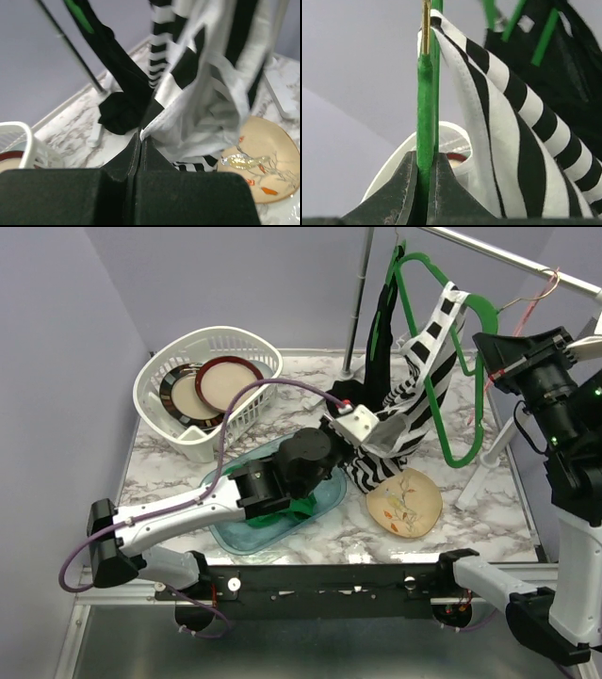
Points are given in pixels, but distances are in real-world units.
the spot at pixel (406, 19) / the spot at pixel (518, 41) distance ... 37.3cm
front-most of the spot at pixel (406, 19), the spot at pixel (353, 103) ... the spot at pixel (406, 19)
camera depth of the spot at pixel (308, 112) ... 99.3cm
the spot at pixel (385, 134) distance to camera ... 116.3cm
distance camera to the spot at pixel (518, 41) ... 45.8cm
